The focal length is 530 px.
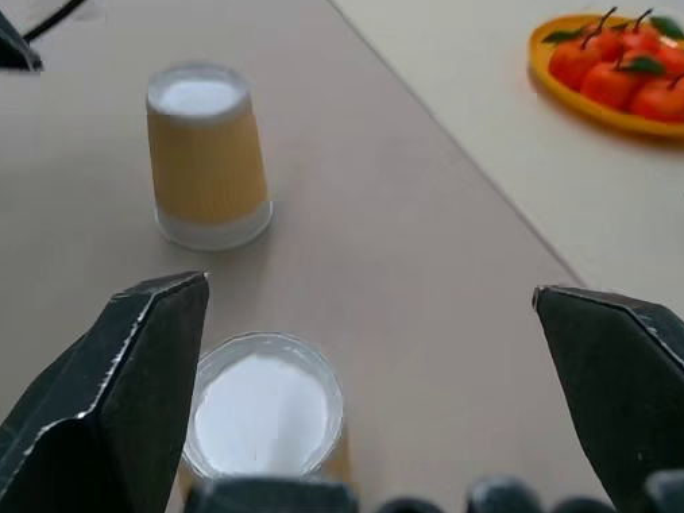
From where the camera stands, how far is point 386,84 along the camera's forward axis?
0.472 metres

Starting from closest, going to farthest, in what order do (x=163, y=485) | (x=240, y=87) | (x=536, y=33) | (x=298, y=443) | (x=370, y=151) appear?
(x=163, y=485), (x=298, y=443), (x=240, y=87), (x=370, y=151), (x=536, y=33)

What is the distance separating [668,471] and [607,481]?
0.046 ft

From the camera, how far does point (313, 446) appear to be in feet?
0.526

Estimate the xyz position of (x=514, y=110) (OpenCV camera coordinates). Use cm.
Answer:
(14.6, -12.4, 45.5)

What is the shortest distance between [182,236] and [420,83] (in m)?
0.278

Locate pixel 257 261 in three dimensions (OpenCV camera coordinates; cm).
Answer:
(-5.0, 0.3, 31.2)

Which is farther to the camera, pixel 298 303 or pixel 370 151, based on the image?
pixel 370 151

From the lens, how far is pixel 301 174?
371 mm

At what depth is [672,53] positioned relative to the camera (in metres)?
0.440

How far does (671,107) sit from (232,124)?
348 millimetres

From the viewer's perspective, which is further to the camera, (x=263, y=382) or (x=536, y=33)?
(x=536, y=33)

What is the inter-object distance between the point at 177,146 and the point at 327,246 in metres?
0.105

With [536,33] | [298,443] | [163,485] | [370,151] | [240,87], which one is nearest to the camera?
[163,485]

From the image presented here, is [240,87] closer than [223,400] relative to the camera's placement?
No

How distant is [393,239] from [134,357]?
0.277 metres

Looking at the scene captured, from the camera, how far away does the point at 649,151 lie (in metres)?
0.420

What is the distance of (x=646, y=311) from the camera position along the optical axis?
7.3cm

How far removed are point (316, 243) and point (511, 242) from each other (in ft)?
0.410

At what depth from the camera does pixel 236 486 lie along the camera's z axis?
0.161 feet

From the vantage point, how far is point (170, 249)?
312 mm

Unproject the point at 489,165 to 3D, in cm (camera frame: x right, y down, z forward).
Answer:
(10.9, -6.7, 39.7)

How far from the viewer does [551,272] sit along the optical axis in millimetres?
325
